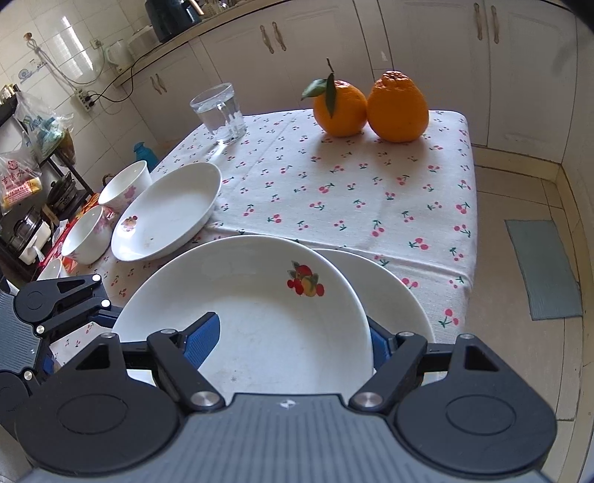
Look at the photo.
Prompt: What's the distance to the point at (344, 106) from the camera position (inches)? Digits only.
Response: 12.1

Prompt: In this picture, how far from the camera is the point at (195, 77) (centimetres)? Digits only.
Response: 119.6

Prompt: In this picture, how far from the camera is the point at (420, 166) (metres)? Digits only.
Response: 0.278

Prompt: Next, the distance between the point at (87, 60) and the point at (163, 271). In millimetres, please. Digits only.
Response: 2008

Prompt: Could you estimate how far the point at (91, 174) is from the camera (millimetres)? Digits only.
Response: 1427

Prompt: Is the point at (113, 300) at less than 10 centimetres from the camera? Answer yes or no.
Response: No

